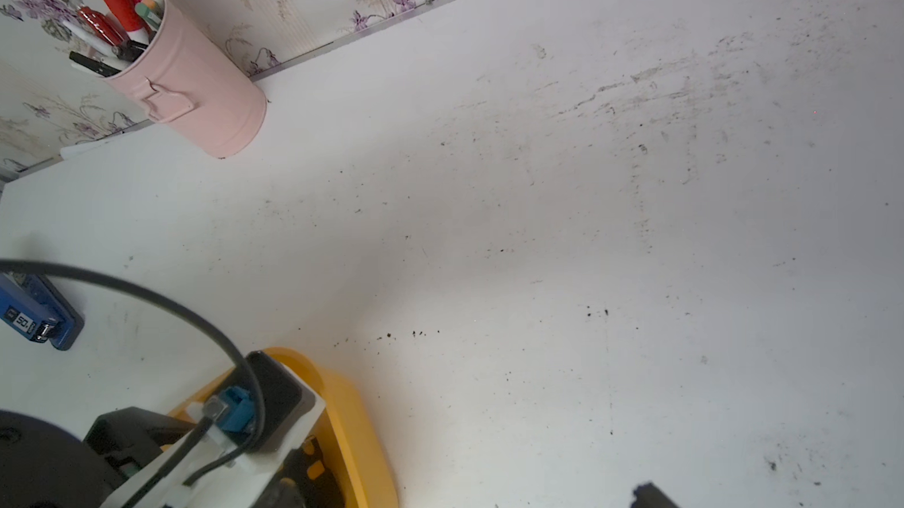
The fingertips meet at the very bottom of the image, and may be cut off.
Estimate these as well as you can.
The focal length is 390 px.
[INFO] approach-axis distance from the jaw tips to the pink pen cup: 33.9 centimetres
[INFO] gripper line to the pink pen cup, vertical (wrist cam): 7.9 centimetres up
